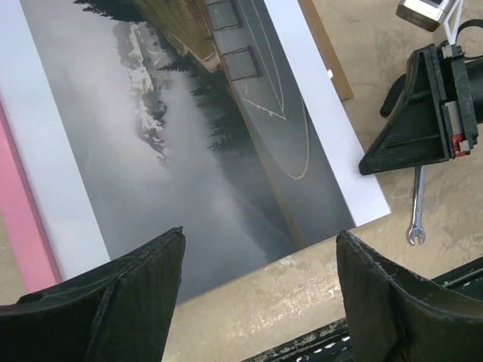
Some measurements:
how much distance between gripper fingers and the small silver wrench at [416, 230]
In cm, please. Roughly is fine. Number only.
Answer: 27
